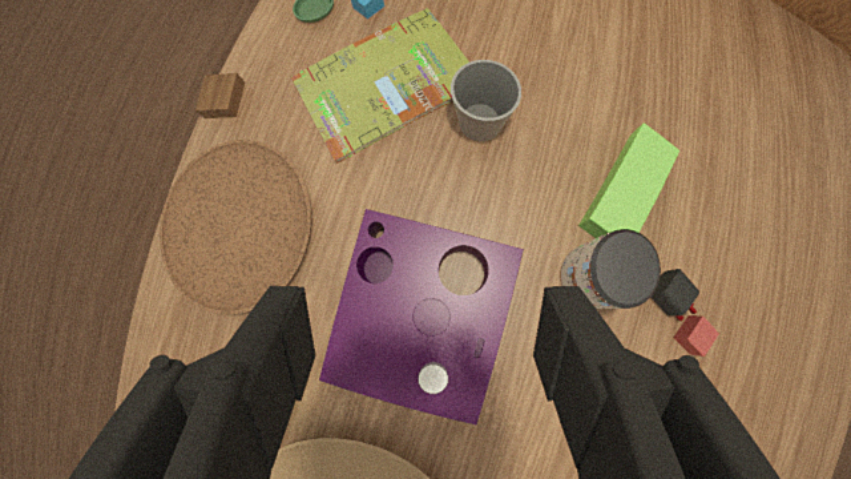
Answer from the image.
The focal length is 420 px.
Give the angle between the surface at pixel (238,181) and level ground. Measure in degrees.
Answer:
0 degrees
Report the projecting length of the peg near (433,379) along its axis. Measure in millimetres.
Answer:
21 mm
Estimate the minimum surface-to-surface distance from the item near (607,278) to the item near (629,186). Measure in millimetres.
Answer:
5 mm
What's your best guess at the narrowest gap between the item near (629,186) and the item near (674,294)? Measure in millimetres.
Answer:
63 mm
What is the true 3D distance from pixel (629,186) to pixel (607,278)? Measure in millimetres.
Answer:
139 mm
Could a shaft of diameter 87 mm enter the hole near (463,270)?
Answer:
no
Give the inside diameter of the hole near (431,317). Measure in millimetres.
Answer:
37 mm
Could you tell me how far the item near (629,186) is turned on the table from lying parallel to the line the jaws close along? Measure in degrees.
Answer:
55 degrees
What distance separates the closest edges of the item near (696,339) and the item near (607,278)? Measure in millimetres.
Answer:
101 mm
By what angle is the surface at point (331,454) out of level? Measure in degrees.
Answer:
25 degrees
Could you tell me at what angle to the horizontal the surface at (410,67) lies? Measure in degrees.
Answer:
0 degrees
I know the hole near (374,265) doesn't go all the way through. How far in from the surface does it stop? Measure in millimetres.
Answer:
43 mm
